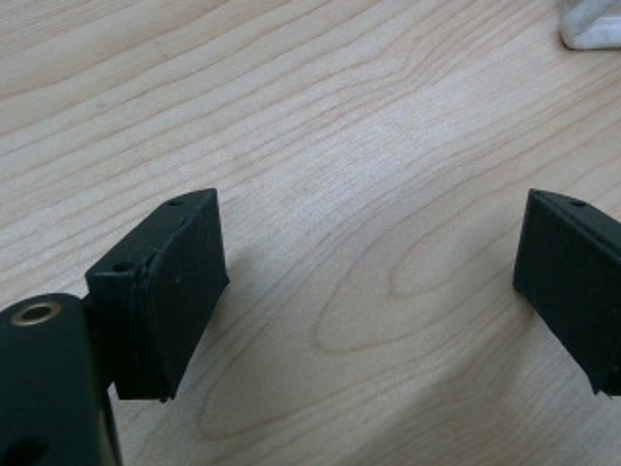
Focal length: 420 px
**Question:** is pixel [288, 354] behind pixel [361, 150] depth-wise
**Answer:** No.

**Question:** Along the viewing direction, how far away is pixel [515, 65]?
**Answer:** 12.9 centimeters.

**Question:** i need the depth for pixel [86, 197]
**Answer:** 11.7 centimeters.

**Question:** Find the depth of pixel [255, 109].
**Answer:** 12.6 centimeters.

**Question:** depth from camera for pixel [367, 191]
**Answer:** 11.3 centimeters.

